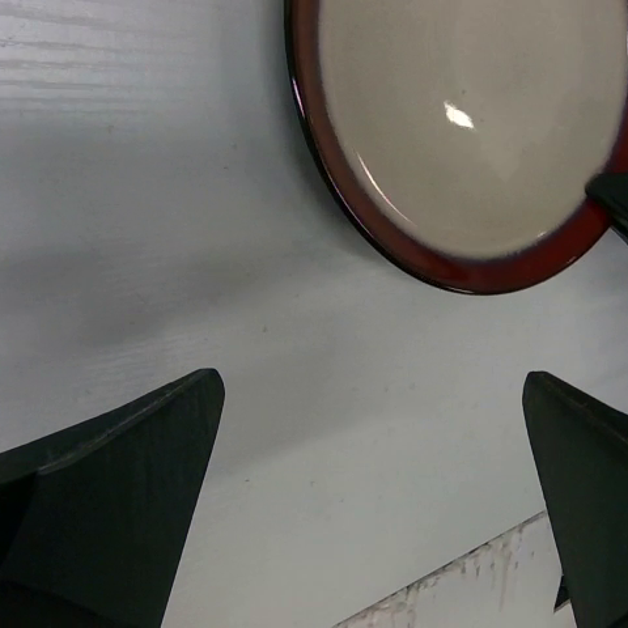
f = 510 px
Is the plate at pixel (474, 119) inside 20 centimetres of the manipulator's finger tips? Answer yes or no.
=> yes
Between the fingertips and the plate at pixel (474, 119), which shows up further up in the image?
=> the plate at pixel (474, 119)
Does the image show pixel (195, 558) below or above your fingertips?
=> below
